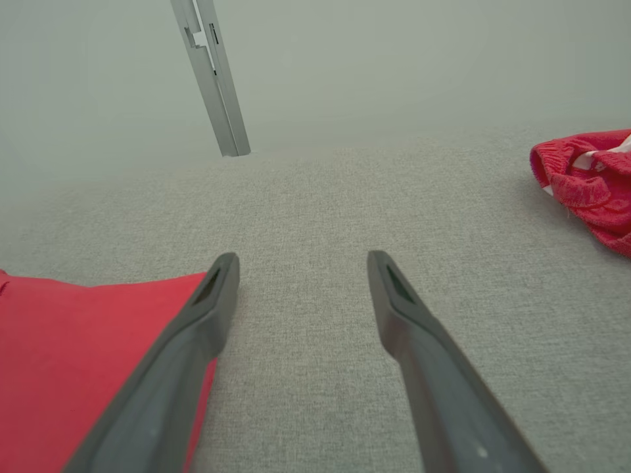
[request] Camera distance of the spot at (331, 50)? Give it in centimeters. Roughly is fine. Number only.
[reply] 62
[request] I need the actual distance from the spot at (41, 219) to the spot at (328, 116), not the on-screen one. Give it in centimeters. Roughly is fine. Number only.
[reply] 54
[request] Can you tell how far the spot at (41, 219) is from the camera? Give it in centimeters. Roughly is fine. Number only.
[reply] 36
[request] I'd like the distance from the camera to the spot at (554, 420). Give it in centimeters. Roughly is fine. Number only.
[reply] 16
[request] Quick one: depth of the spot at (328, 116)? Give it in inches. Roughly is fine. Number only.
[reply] 27
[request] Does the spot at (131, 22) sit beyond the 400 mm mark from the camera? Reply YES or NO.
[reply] YES
